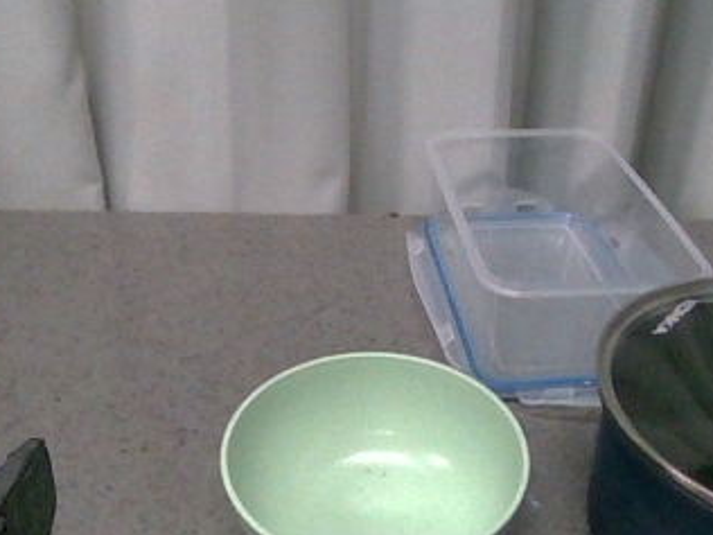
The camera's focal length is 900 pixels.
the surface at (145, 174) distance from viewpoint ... 68cm
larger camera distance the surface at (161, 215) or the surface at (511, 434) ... the surface at (161, 215)
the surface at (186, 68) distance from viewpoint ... 63cm
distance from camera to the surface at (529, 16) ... 64cm
